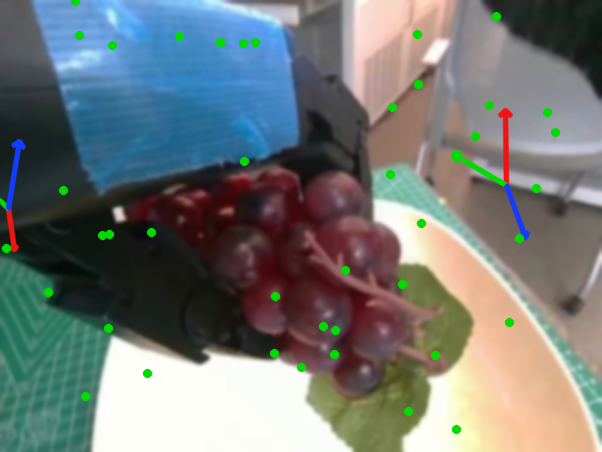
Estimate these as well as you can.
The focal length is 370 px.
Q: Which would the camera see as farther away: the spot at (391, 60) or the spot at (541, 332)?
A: The spot at (391, 60) is the more distant one.
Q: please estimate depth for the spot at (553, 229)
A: Roughly 1.40 m.
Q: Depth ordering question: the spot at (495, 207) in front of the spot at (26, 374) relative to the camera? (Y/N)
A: N
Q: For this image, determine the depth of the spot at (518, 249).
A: I'd say 1.34 m.
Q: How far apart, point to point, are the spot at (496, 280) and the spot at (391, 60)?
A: Just about 1.80 m.
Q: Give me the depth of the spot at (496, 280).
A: About 0.24 m from the camera.
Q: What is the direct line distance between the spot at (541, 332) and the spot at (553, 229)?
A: Approximately 1.46 m.
